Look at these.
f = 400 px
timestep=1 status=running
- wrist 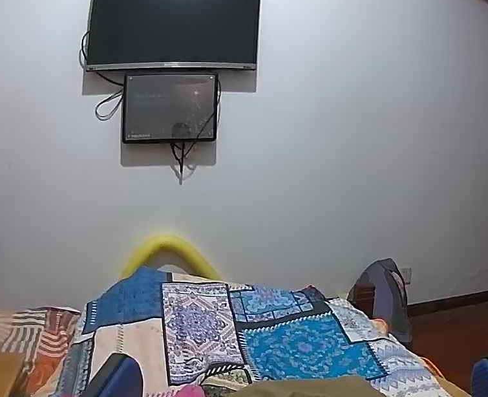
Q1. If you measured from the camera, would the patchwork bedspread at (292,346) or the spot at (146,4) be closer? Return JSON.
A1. {"result": "patchwork bedspread at (292,346)"}

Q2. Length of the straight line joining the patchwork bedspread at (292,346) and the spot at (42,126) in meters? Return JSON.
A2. {"result_m": 1.42}

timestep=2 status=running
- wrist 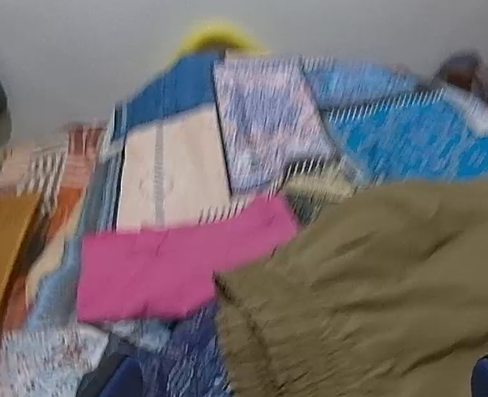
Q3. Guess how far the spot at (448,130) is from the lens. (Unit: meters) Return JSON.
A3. {"result_m": 0.54}

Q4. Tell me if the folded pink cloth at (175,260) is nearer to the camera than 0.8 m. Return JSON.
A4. {"result": true}

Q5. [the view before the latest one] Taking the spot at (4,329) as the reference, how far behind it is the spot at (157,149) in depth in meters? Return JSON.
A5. {"result_m": 0.71}

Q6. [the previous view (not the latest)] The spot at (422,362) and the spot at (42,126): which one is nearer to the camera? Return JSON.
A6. {"result": "spot at (422,362)"}

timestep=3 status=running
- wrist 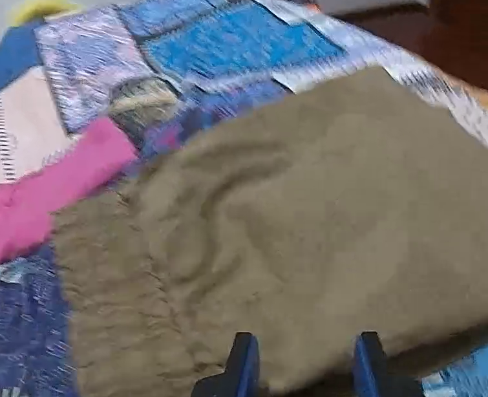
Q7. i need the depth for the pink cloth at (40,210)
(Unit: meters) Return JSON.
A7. {"result_m": 0.41}

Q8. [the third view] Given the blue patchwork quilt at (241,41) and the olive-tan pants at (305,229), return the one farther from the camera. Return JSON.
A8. {"result": "blue patchwork quilt"}

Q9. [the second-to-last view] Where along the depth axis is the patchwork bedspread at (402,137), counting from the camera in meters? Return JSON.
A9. {"result_m": 0.54}

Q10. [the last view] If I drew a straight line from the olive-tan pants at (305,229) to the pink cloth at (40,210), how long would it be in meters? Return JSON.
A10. {"result_m": 0.33}

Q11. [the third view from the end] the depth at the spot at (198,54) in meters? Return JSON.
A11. {"result_m": 1.59}

